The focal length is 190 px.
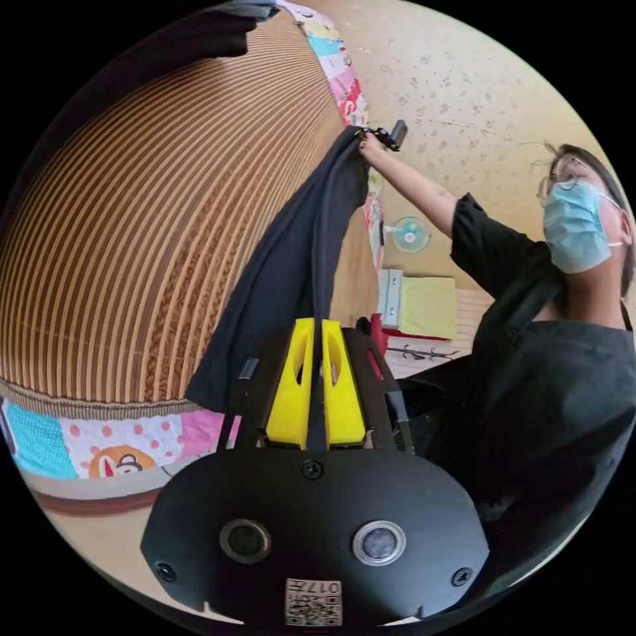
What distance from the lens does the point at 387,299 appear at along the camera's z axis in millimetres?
2309

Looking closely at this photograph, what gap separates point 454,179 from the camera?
90.1 centimetres

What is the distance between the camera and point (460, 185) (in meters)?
0.92

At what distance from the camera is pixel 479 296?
7.342 ft

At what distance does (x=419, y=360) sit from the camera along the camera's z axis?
2409mm

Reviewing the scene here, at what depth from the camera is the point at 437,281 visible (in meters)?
2.23

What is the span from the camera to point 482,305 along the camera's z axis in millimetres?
2187

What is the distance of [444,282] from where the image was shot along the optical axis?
2196 millimetres
